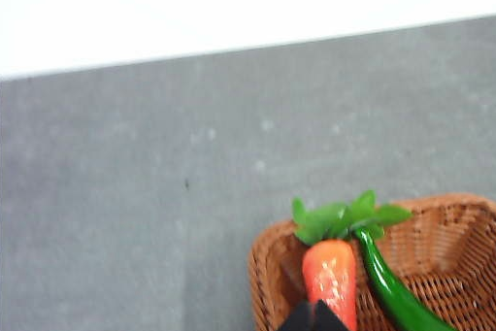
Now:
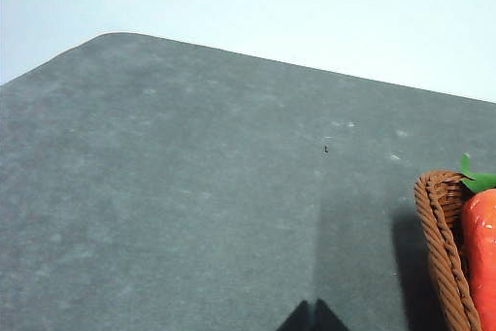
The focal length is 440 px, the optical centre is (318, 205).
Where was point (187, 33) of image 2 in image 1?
[14, 66]
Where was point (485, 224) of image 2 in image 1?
[317, 287]
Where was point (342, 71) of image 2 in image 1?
[197, 50]
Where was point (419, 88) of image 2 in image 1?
[285, 42]
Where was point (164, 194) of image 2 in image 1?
[21, 325]
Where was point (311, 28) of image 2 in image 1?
[143, 18]
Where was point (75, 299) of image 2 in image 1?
out of view
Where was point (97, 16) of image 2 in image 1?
out of view
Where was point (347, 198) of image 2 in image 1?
[212, 248]
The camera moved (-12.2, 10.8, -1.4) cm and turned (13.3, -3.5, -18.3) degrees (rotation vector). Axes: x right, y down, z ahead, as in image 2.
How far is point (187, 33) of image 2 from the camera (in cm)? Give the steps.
Match in image 1: (14, 66)
Lens distortion: small
With the camera's turn undone = (14, 66) rotated by (-13.3, 3.5, 18.3) degrees = (107, 99)
Disparity in x = 107 − 187 = -80 px
Pixels from centre = 107 − 318 = -211 px
Depth = (focal length × move right − pixels from centre × move ahead) / disparity = (440 × (-12.2) − (-211) × (-1.4)) / (-80) = (-5368 − 295.4) / (-80) = -5663.4 / (-80) = 70.8 cm
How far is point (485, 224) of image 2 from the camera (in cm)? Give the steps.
Match in image 1: (317, 287)
Lens distortion: small
With the camera's turn undone = (317, 287) rotated by (-13.3, 3.5, 18.3) degrees = (300, 397)
Disparity in x = 300 − 485 = -185 px
Pixels from centre = 300 − 318 = -18 px
Depth = (focal length × move right − pixels from centre × move ahead) / disparity = (440 × (-12.2) − (-18) × (-1.4)) / (-185) = (-5368 − 25.2) / (-185) = -5393.2 / (-185) = 29.2 cm
